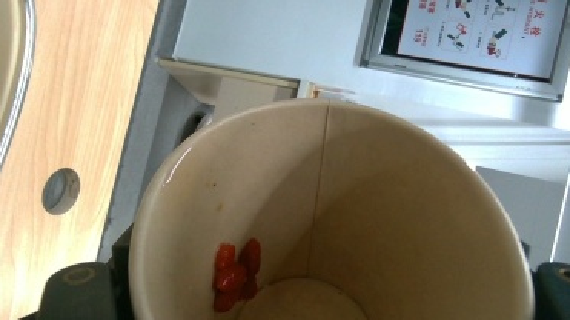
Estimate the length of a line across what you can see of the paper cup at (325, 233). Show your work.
True span ≈ 7.9 cm
Edge pixels: (132, 233), (515, 233)
Span in pixels = 515 - 132 = 383 px
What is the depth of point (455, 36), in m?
1.362
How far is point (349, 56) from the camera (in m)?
1.431
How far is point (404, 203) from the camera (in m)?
0.095
